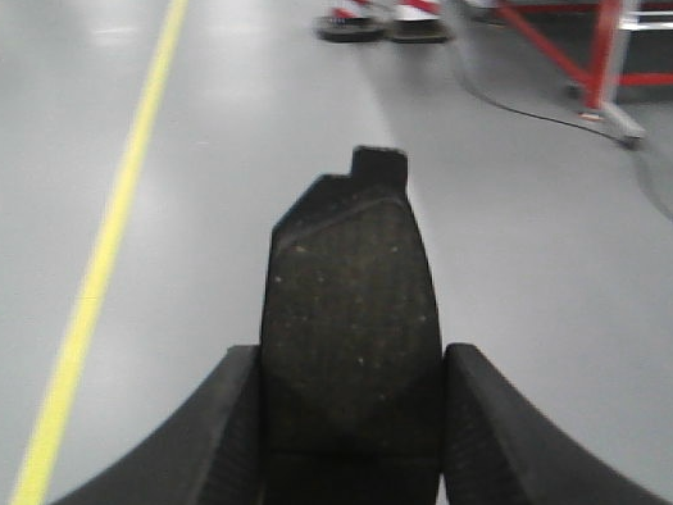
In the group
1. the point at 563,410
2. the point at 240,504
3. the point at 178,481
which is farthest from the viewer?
the point at 563,410

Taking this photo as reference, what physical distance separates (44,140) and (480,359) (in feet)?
8.70

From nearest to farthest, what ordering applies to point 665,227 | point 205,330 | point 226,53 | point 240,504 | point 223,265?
1. point 240,504
2. point 205,330
3. point 223,265
4. point 665,227
5. point 226,53

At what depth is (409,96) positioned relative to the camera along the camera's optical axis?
2.86 metres

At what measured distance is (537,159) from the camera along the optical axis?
2385 mm

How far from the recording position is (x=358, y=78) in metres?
3.02

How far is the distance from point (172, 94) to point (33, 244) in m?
1.18

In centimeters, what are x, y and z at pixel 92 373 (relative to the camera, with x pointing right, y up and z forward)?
(-55.8, -27.8, 148.6)

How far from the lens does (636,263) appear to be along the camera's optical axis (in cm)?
186.3

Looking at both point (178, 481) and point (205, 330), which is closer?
point (178, 481)

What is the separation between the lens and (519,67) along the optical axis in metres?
3.14

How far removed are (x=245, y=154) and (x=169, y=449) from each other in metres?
2.35

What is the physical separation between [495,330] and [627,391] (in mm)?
332

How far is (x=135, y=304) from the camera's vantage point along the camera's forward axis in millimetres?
1681

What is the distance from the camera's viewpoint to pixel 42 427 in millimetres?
1363

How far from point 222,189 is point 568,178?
4.033 ft

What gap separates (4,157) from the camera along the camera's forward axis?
2349 mm

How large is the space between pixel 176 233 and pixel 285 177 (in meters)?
0.47

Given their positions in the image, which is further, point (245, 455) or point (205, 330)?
point (205, 330)

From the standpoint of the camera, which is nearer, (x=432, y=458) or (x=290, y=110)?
(x=432, y=458)

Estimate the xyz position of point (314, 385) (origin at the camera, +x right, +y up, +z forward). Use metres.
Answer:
(-0.004, -0.025, 0.118)

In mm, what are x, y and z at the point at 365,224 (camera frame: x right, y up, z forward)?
(6, 6, 130)

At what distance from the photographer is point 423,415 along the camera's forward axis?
0.393 feet
